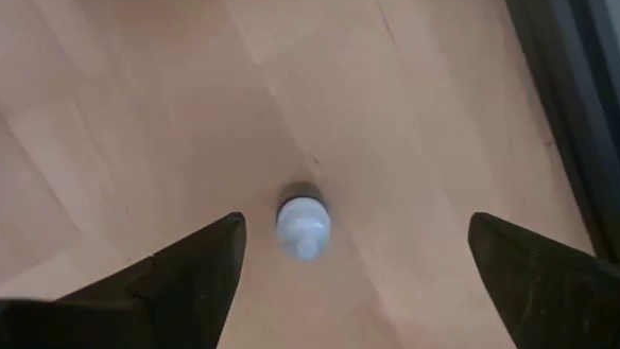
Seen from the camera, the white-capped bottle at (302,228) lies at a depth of 0.108 m.
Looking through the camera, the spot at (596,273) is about 0.064 m away.
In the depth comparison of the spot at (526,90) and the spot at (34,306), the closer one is the spot at (34,306).
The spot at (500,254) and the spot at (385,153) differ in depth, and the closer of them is the spot at (500,254).
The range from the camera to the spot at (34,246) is 0.139 m.
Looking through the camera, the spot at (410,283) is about 0.152 m away.
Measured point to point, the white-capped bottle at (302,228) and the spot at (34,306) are 0.071 m apart.
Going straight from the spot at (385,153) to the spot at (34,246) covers 0.146 m.
